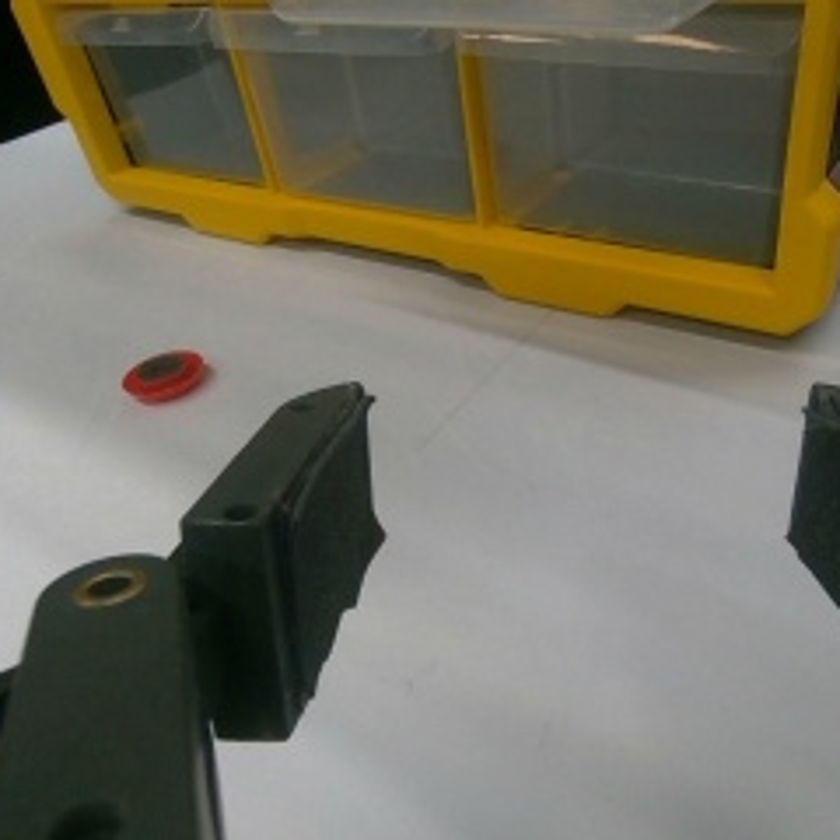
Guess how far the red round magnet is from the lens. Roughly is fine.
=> 277 mm.
